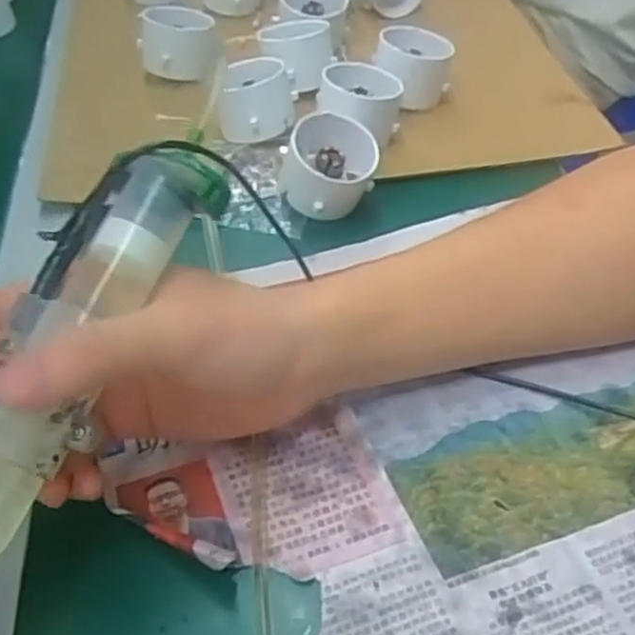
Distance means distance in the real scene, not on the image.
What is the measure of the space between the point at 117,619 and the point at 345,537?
3.61 inches

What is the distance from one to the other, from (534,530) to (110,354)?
0.585 feet

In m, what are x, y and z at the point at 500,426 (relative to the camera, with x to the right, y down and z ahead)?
(0.081, 0.048, 0.338)

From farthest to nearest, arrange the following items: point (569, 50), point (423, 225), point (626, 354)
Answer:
point (569, 50), point (423, 225), point (626, 354)

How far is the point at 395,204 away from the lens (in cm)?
45.8

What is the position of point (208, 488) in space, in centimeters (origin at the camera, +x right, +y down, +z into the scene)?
(-4.6, 7.2, 31.7)

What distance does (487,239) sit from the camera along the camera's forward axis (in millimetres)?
344

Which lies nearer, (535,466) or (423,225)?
(535,466)

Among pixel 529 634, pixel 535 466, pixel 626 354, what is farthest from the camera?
pixel 626 354

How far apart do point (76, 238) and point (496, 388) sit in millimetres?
197

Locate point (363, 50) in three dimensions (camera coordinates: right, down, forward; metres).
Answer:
(0.035, -0.205, 0.601)

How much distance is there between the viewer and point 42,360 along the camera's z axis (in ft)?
0.761

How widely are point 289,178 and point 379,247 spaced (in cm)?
6.4

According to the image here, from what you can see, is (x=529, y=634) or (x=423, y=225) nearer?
(x=529, y=634)

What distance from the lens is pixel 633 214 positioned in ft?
1.104

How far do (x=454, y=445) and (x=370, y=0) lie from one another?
1.423 ft

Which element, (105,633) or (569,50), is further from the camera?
(569,50)

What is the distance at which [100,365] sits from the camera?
23.8cm

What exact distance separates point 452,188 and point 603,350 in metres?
0.148

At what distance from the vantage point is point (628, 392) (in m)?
0.349

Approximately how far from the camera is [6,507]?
0.240m

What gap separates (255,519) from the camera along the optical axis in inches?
12.04

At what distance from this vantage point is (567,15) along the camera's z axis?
3.219 feet
